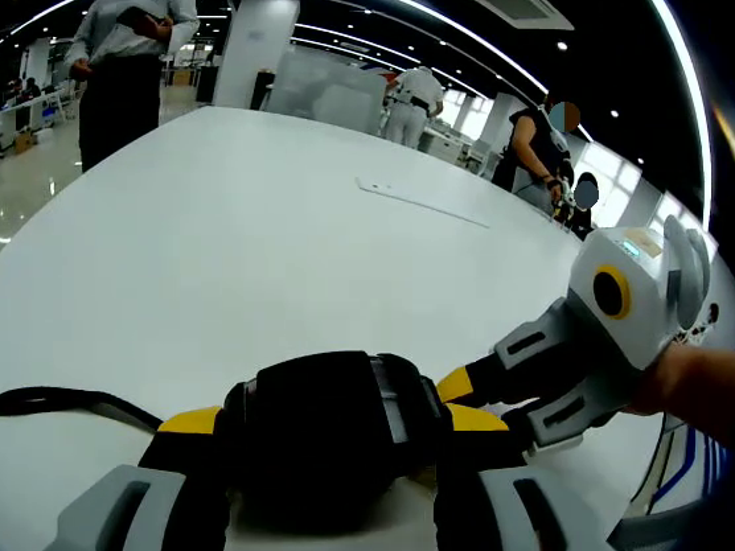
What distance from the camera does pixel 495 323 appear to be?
0.293 metres

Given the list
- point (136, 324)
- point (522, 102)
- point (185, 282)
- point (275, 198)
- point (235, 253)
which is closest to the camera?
point (136, 324)

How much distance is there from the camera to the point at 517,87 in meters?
4.087

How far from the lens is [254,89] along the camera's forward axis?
3.403 m

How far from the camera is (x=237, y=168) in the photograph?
0.376 meters

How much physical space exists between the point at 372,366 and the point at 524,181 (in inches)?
60.12

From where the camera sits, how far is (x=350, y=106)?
0.978 m

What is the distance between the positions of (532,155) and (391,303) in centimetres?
138.8

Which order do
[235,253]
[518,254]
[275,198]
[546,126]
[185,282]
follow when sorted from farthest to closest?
1. [546,126]
2. [518,254]
3. [275,198]
4. [235,253]
5. [185,282]

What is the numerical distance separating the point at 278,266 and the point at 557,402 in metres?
0.236

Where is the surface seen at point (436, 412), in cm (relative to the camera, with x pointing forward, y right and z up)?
(8.8, 2.5, -4.8)

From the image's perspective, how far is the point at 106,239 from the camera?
176mm

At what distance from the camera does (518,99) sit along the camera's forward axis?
460.7 centimetres

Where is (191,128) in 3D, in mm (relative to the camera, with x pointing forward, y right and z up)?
(486, -398, 346)

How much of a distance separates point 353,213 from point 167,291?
259 millimetres

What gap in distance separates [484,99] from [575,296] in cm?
717.7

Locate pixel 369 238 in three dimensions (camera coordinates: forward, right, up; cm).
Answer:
(33.6, 0.3, 4.5)

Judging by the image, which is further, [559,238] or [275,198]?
[559,238]

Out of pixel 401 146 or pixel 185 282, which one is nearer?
pixel 185 282

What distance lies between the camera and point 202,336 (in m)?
0.158

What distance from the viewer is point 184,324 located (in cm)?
15.8

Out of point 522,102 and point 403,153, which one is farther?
point 522,102

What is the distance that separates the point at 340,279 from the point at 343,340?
0.229 ft
